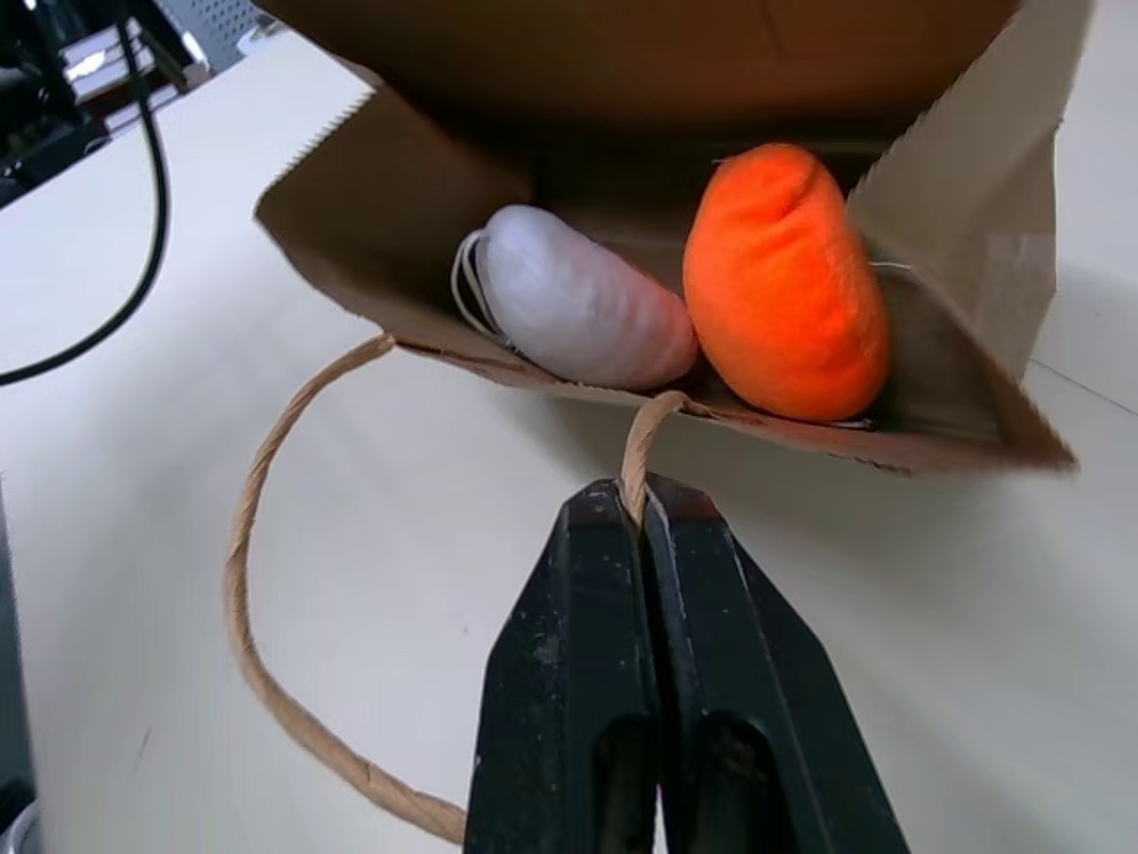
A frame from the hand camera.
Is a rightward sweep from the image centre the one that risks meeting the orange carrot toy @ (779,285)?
yes

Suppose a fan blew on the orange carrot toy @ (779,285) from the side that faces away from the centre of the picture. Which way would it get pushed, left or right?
left

